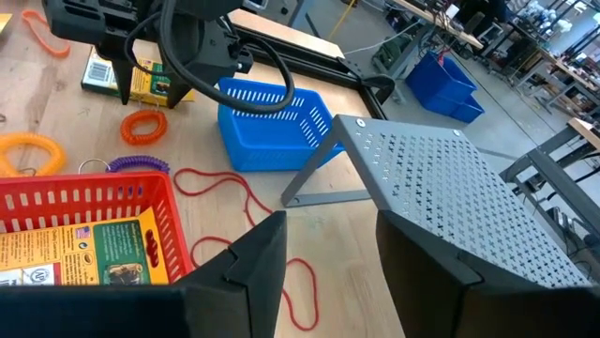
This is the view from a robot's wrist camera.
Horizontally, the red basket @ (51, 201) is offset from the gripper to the left.
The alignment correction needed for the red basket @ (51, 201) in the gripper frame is 19 centimetres to the left and 4 centimetres down.
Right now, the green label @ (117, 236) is 21 centimetres from the gripper tips.
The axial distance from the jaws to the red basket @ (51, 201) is 10 centimetres.
